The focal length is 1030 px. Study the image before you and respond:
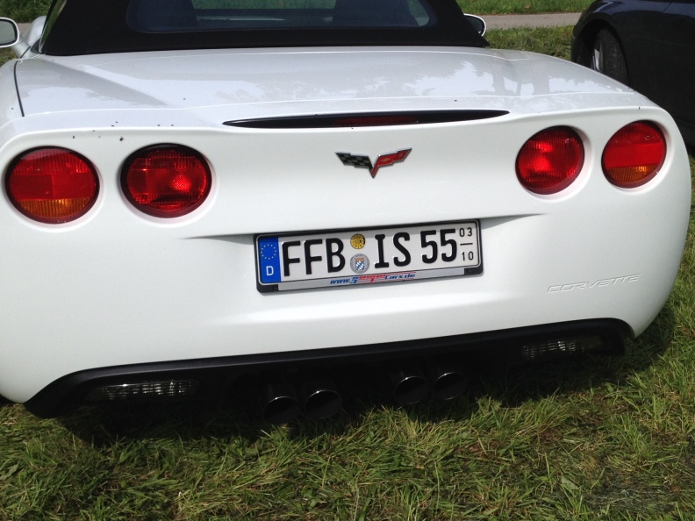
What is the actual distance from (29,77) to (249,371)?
108 cm

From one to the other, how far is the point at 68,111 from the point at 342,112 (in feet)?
2.07

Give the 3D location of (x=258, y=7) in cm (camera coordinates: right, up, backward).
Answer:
(-36, 101, -406)

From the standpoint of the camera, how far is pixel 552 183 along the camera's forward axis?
103 inches

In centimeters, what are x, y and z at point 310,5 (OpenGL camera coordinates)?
(-14, 98, -391)

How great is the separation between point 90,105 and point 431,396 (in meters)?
1.16

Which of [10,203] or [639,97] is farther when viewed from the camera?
[639,97]

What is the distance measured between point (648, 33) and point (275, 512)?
163 inches

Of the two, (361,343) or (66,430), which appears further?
(66,430)

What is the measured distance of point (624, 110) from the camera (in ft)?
8.71

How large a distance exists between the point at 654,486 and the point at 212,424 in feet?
4.12

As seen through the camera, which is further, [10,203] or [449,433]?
[449,433]

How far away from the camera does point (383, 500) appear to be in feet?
8.75

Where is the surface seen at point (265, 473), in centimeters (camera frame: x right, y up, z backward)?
(-22, -57, -280)

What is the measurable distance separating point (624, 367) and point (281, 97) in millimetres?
1603

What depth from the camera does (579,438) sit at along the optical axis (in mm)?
2966

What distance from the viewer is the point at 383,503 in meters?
2.65

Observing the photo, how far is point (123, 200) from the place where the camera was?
234 cm

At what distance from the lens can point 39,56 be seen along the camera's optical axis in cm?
330

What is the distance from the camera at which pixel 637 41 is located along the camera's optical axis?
588cm

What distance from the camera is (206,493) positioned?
2710mm
